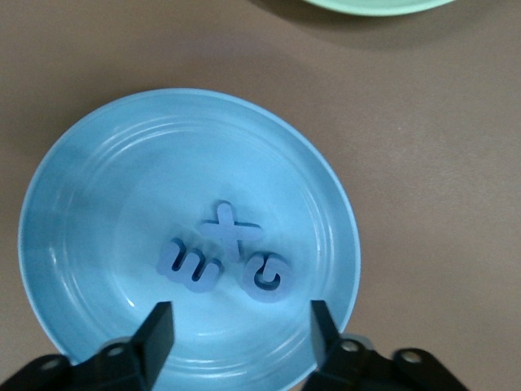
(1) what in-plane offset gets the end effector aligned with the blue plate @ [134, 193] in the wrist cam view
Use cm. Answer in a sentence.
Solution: In the plane at right angles to the fingers, the tool must move to align with the blue plate @ [134, 193] by 7.2 centimeters left and 5.7 centimeters up.
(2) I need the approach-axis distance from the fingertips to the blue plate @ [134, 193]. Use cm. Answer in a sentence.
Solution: The approach depth from the fingertips to the blue plate @ [134, 193] is about 4.9 centimeters.
